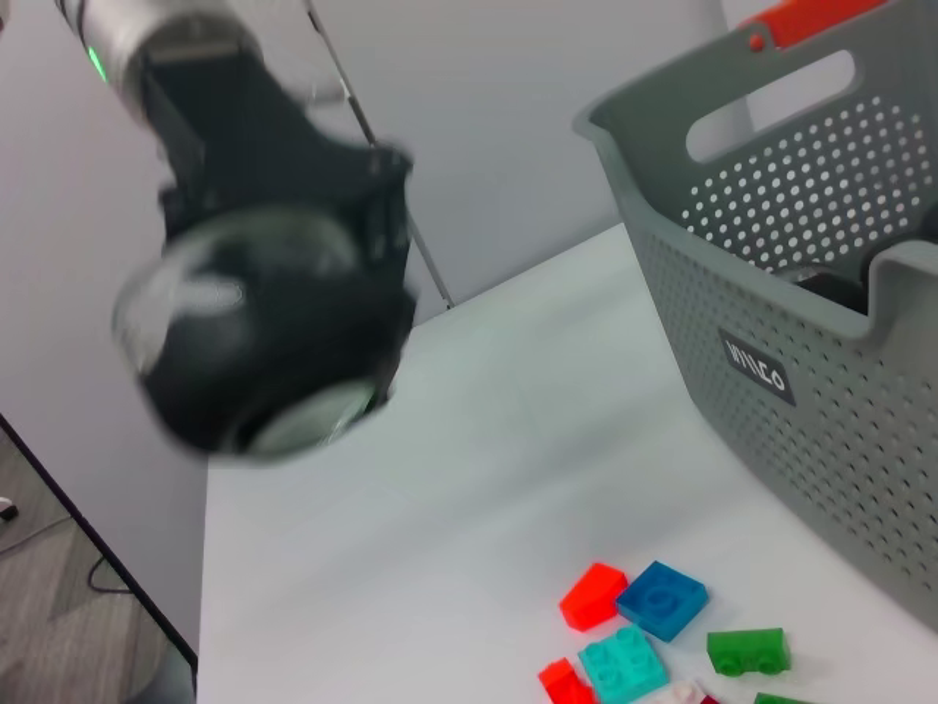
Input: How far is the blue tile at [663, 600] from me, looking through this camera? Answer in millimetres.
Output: 423 millimetres.
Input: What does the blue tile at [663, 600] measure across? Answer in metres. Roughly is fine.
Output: 0.03 metres.
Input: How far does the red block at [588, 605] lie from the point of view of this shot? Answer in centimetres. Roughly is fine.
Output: 43 centimetres.
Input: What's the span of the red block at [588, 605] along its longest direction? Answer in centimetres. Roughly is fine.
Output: 4 centimetres.
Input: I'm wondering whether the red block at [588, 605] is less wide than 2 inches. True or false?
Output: True.
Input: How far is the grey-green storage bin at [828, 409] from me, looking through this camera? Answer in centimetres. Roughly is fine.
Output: 34 centimetres.
